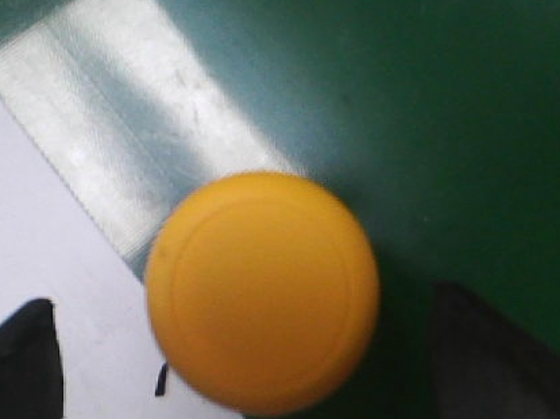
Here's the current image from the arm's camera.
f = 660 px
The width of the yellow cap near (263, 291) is 37 mm.
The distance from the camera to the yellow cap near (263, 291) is 105 mm.
